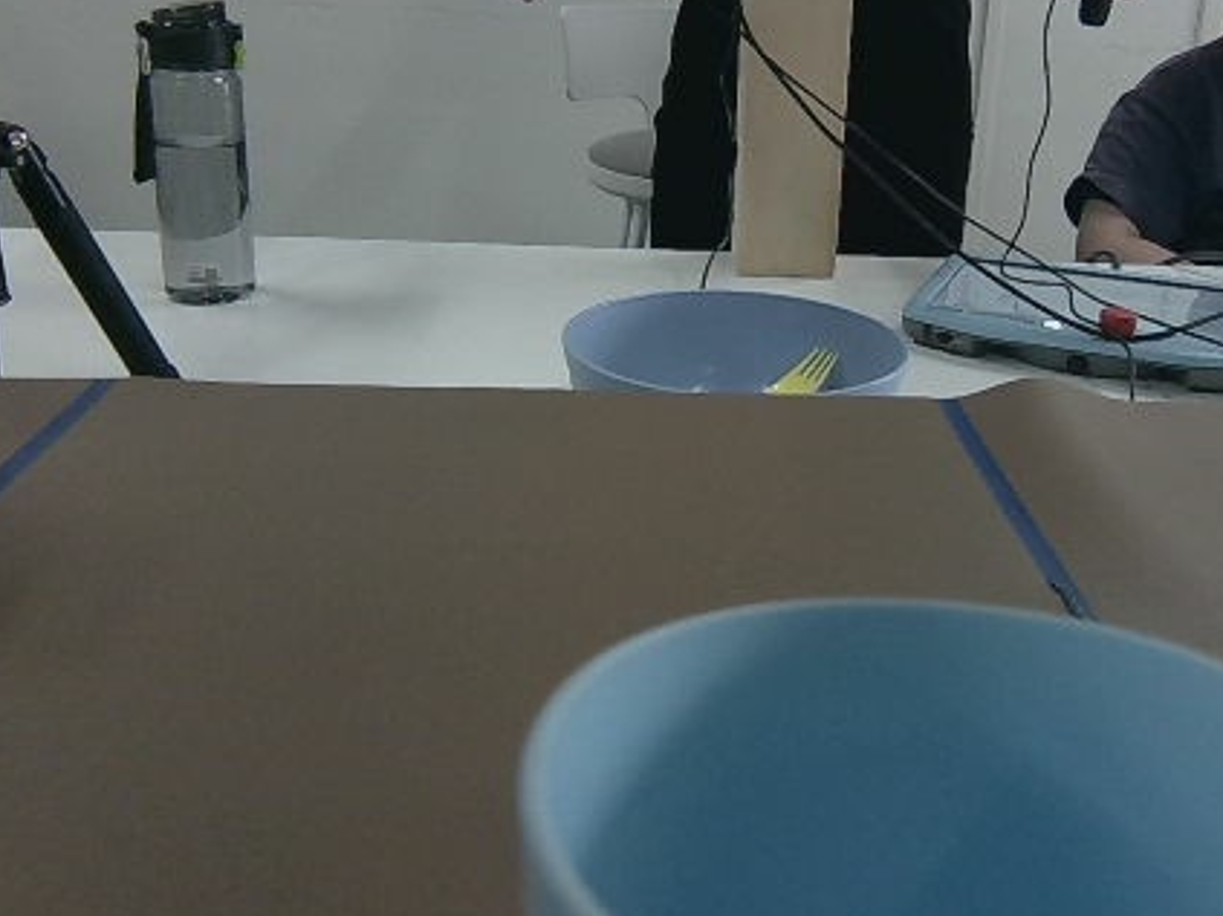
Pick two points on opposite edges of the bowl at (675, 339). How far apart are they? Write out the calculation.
Actual span ~ 19.5 cm
Edge pixels: (565, 338), (906, 344)
Apparent span = sqrt((906 - 565)**2 + (344 - 338)**2) = 341 px
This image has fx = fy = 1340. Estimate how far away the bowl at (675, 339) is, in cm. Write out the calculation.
Distance from the camera = focal length * actual span / apparent span = 1340 * 19.5 / 341 = 76.6 cm
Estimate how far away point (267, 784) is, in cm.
35.7
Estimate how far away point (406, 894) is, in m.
0.323
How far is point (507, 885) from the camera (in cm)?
32.8
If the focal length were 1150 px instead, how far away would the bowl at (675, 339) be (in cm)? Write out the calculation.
Distance from the camera = focal length * actual span / apparent span = 1150 * 19.5 / 341 = 65.8 cm
